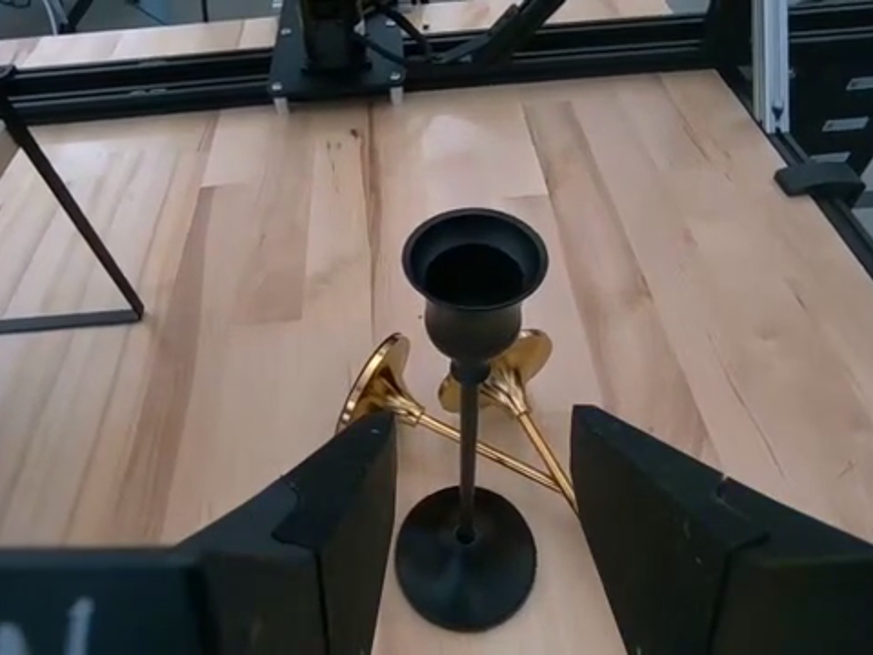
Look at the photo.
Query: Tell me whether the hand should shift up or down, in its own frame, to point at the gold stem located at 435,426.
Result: Down
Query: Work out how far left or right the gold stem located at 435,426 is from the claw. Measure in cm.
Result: 1.0 cm to the left
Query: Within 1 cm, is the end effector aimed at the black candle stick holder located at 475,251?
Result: No
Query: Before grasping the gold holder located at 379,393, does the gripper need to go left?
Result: Yes
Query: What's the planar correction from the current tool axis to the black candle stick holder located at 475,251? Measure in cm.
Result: 0.1 cm to the left; 2.6 cm up
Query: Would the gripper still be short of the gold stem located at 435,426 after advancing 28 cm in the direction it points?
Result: No
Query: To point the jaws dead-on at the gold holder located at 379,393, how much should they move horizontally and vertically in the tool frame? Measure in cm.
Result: 3.8 cm to the left; 7.1 cm down
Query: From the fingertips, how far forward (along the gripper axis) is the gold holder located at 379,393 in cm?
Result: 16.5 cm
